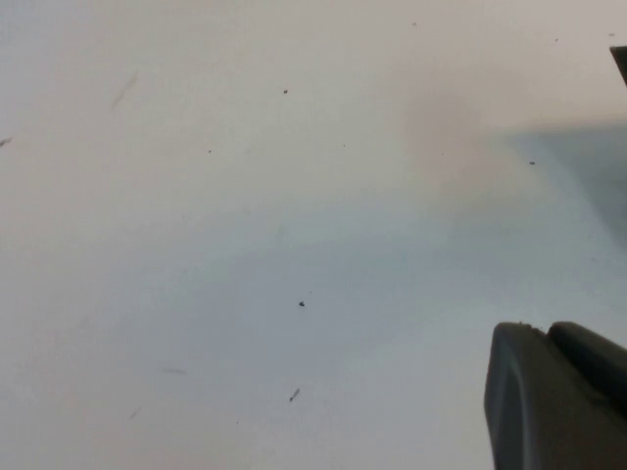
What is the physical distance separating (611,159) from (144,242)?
0.870ft

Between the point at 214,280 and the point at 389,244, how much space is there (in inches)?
3.64

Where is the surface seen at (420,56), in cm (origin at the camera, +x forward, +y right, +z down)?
(45.0, 8.4, -14.2)

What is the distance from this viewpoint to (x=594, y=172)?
0.325m

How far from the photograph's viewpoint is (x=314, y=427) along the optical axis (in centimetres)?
23.7

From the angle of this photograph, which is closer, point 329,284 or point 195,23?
point 329,284

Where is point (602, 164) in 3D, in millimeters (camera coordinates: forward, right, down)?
(329, 161, -43)

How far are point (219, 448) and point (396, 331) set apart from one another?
0.296 feet

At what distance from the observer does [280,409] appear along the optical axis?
24.5cm

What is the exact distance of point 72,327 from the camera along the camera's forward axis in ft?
0.964

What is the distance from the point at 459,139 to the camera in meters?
0.365

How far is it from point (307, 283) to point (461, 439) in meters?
0.106

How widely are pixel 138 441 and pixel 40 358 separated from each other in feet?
0.241

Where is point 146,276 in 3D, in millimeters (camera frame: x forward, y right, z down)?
(313, -86, 18)

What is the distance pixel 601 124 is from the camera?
354 mm

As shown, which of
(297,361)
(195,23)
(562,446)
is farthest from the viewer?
(195,23)

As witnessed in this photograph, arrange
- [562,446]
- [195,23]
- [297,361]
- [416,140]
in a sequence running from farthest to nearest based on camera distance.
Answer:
[195,23], [416,140], [297,361], [562,446]

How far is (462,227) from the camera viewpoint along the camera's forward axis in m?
0.307

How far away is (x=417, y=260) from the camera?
11.58 inches

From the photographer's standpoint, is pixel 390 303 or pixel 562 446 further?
pixel 390 303

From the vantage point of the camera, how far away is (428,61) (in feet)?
1.454

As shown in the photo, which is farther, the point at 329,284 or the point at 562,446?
the point at 329,284
